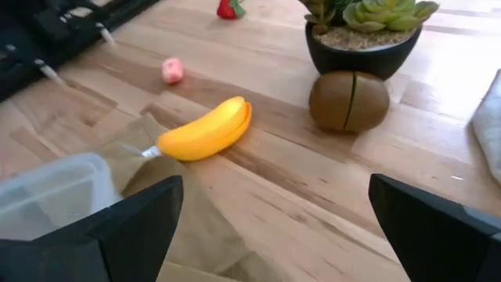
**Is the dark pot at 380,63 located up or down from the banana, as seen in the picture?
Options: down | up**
up

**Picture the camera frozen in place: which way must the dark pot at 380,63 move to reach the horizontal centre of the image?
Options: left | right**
left

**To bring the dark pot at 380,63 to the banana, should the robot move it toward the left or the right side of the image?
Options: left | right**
left

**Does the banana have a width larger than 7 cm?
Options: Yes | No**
No

